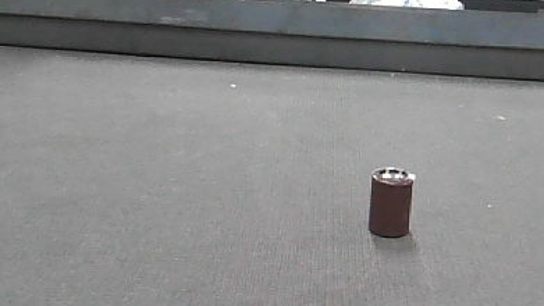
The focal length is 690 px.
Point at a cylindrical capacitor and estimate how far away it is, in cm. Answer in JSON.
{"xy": [391, 202], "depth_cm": 46.7}
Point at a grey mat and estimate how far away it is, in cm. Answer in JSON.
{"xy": [96, 255], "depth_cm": 43.0}
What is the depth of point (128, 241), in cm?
44.9
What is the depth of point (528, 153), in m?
0.641
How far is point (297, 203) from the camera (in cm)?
51.5
